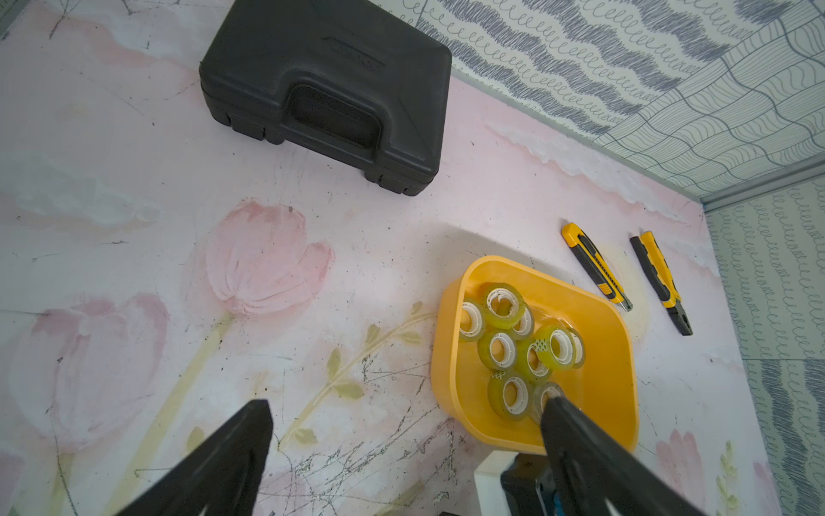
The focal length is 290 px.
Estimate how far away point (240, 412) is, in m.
0.085
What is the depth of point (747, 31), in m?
0.387
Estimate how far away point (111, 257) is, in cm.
23.2
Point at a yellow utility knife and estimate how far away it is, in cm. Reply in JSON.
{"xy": [582, 246], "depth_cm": 43.4}
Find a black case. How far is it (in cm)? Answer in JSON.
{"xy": [322, 74], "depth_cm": 28.0}
